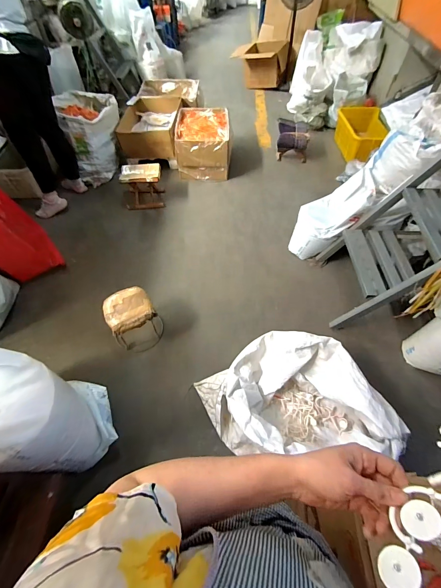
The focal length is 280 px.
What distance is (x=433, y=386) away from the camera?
1383 mm

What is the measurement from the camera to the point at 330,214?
5.586 feet

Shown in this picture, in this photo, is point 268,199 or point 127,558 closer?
point 127,558

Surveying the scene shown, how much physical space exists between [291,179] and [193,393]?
1.872m

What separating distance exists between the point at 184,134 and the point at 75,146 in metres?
0.752

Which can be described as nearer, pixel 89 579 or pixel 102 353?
pixel 89 579

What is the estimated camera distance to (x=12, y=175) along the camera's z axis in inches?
72.14

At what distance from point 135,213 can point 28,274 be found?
0.775m

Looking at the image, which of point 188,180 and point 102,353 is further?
point 188,180

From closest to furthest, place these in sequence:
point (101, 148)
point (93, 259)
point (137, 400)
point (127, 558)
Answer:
point (127, 558)
point (137, 400)
point (93, 259)
point (101, 148)

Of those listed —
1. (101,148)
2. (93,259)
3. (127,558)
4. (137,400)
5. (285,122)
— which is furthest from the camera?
(285,122)

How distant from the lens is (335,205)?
176.1cm

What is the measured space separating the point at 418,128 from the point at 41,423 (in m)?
2.129

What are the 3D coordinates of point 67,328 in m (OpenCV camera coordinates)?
(-0.780, 0.178, 1.439)

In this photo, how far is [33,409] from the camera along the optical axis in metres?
0.823

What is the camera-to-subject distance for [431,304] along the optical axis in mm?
1233

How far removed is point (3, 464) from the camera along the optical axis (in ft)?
2.596

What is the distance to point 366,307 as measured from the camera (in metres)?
1.396

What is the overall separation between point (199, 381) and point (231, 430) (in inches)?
10.86

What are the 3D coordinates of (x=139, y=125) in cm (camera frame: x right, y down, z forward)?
(-64.4, -133.6, 223.3)

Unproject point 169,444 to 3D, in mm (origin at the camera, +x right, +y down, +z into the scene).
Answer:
(-232, 684, 1283)

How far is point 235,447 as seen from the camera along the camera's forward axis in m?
1.238

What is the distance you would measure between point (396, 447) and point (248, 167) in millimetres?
2139
